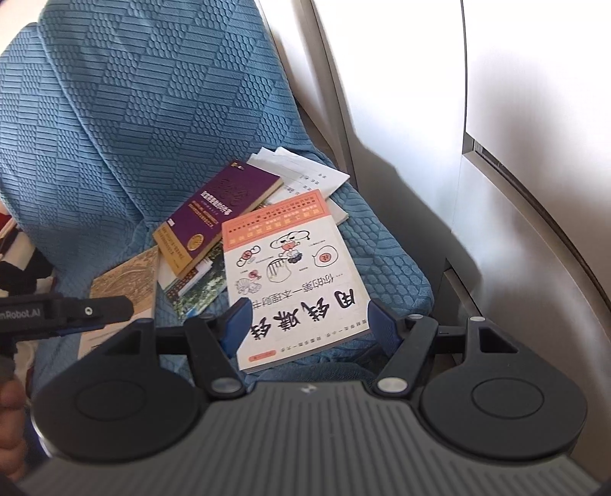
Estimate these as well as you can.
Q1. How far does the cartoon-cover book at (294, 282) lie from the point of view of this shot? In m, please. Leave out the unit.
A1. 0.287

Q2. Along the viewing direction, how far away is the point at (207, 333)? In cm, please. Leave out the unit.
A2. 8.2

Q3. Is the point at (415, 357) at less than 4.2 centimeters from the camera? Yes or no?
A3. No

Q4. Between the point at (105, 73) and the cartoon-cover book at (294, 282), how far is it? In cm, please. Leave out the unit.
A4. 45.4

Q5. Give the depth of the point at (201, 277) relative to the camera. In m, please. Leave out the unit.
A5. 0.357

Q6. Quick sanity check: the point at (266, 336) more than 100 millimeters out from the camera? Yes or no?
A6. Yes

